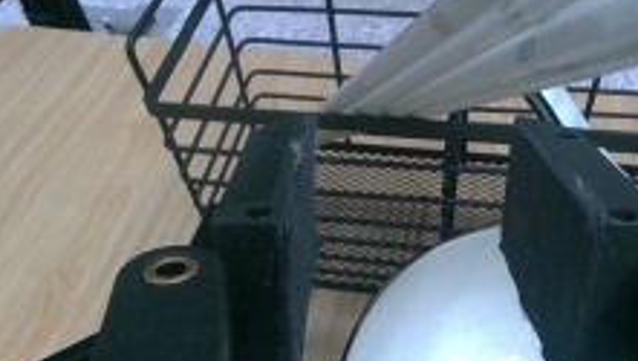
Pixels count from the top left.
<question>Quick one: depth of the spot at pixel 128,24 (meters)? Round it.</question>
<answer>1.51 m</answer>
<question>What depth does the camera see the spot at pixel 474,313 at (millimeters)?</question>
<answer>181 mm</answer>
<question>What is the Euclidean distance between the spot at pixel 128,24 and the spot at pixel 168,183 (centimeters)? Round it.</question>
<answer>126 cm</answer>
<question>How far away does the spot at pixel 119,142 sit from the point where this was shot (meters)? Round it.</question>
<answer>0.38 m</answer>
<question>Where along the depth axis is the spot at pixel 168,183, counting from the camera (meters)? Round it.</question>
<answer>0.36 m</answer>
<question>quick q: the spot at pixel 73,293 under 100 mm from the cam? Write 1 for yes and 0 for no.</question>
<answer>0</answer>
